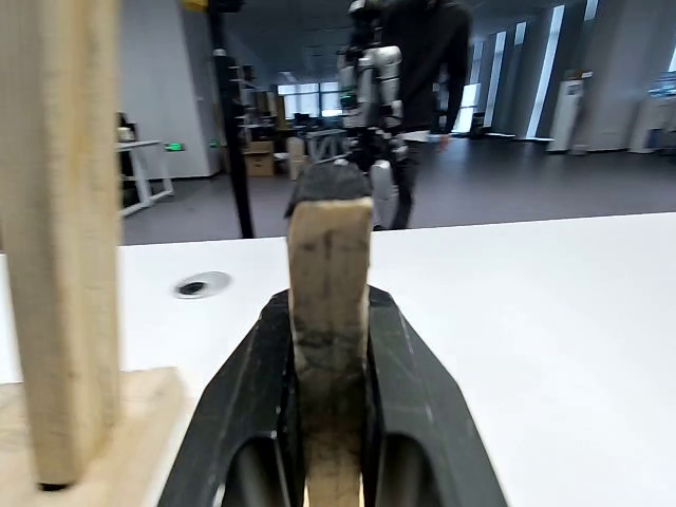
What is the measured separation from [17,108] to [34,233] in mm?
35

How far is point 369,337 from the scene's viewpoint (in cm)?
6.6

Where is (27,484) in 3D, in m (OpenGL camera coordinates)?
(-0.117, -0.080, -0.118)

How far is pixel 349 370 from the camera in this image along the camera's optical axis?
0.060 metres

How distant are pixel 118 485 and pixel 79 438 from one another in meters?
0.023

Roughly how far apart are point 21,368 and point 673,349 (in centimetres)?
32.8

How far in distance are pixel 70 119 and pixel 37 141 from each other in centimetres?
1.1

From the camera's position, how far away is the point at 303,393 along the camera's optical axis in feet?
0.201

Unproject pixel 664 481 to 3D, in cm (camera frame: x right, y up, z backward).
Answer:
(13.8, -8.7, -12.9)

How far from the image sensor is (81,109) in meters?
0.097

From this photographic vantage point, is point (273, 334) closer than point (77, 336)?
Yes

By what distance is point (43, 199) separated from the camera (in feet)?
0.306

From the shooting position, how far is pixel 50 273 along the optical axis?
0.328 feet

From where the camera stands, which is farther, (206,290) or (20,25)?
(206,290)

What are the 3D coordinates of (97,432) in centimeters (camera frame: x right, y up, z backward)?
(-9.4, -6.3, -12.7)

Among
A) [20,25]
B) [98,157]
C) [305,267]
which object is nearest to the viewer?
[305,267]

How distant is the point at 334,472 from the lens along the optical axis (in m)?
0.069

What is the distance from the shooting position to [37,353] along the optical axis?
107 mm

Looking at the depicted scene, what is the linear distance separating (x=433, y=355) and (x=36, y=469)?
0.152 m

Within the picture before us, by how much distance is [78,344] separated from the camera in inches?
4.40

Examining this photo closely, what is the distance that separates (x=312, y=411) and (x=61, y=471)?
12.1 centimetres

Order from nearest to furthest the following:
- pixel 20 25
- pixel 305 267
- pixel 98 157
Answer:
pixel 305 267 → pixel 20 25 → pixel 98 157
